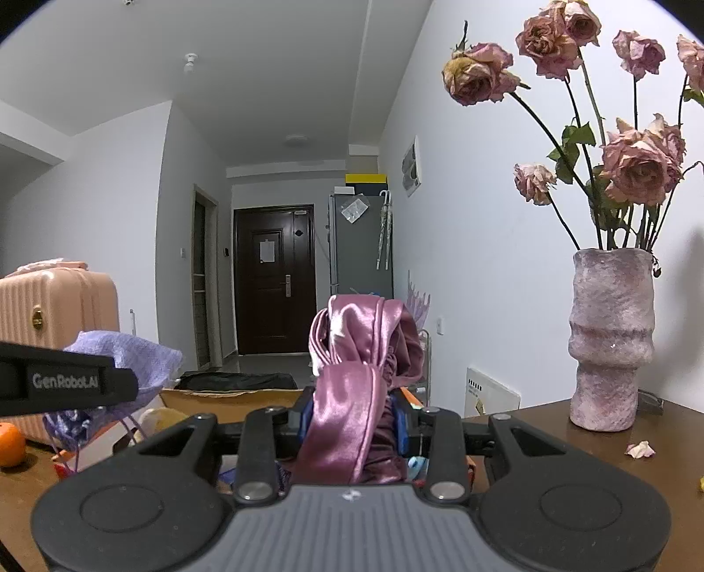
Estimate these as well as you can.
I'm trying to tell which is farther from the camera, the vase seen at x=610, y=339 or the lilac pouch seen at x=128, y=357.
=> The vase
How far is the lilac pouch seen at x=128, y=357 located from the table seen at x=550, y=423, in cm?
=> 49.5 centimeters
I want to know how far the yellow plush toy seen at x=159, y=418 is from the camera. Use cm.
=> 22.6 centimeters
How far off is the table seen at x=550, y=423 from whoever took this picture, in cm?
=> 39.0 centimeters
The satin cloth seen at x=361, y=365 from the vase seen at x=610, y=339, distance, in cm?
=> 36.8 centimeters
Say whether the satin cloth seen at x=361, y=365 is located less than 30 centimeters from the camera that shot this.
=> Yes
